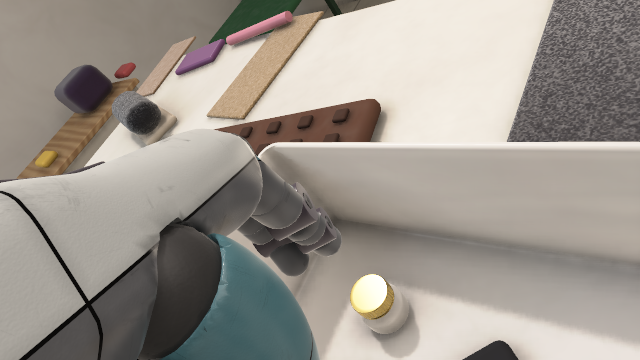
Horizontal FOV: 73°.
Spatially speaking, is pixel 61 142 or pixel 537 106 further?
pixel 61 142

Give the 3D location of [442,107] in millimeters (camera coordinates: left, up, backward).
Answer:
(-204, 121, -726)

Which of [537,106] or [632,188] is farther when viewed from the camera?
[537,106]

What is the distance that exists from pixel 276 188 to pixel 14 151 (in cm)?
282.7

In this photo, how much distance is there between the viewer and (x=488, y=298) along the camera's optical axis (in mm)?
483

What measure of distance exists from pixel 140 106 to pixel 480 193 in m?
1.08

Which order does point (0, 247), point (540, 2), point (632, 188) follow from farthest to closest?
point (540, 2) > point (632, 188) > point (0, 247)

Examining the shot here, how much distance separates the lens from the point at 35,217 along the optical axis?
74 mm

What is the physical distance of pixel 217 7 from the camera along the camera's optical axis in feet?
11.00

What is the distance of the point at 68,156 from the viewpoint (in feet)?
6.56

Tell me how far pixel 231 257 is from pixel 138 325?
25 mm

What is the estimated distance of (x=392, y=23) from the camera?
3.218 feet

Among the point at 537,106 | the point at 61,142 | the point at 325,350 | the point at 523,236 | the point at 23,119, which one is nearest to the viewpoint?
the point at 523,236

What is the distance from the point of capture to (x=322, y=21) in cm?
118.8

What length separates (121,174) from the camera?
96 millimetres

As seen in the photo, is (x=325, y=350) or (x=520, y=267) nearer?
(x=520, y=267)

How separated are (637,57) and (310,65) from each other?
26.76 inches

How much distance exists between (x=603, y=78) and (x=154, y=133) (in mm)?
1114

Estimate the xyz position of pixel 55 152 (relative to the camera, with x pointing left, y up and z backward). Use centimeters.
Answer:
(125.4, 13.0, -206.5)

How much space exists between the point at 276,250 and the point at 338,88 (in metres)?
0.73

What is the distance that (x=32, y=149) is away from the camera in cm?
250.1

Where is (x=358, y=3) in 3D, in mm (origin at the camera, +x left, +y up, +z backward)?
(-260, 1194, -2946)

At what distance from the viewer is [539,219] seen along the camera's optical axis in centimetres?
43.3
